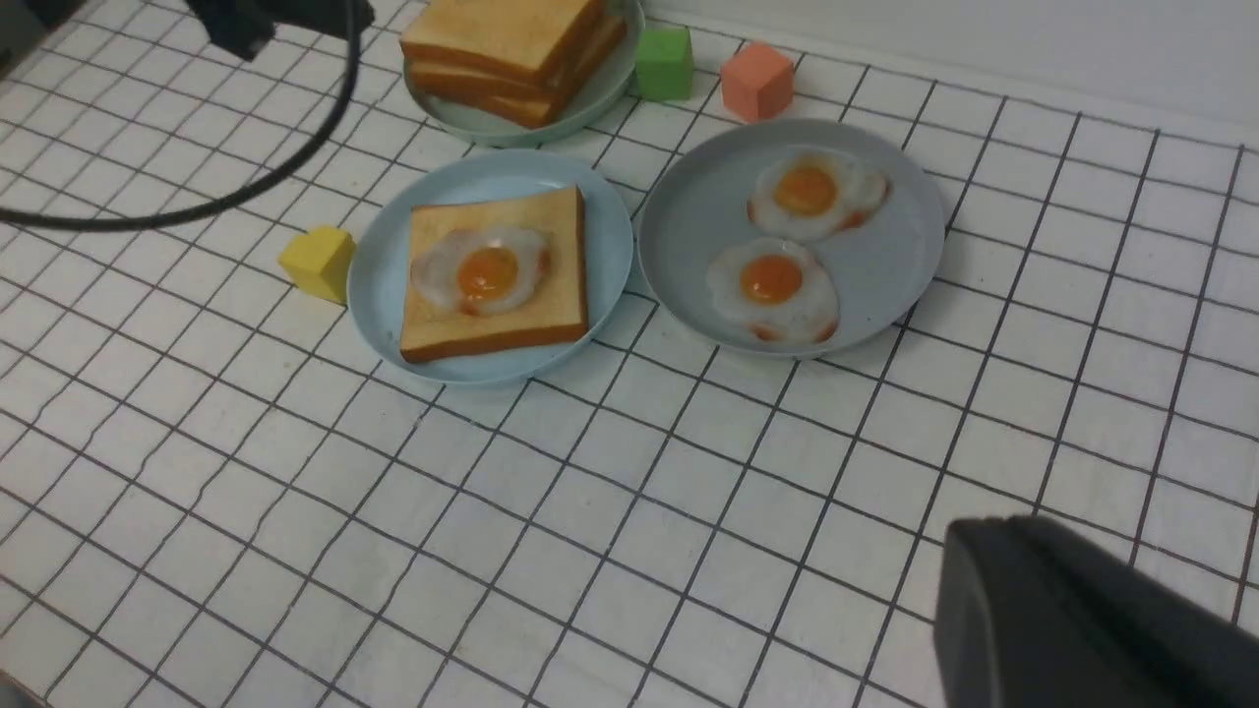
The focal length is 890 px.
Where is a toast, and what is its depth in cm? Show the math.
Location: (509, 37)
Edges: (400, 43), (582, 43)
Size in the image = 582 - 400 = 182 px
Physical size ≈ 13.0 cm
Depth = focal length × physical size / size in the image = 890 × 13.0 / 182 = 63.6 cm
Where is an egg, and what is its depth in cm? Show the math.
Location: (771, 286)
Edges: (710, 291), (835, 291)
Size in the image = 835 - 710 = 125 px
Physical size ≈ 7.5 cm
Depth = focal length × physical size / size in the image = 890 × 7.5 / 125 = 53.4 cm
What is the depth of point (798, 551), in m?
0.46
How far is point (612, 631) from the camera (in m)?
0.46
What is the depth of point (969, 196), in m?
0.57
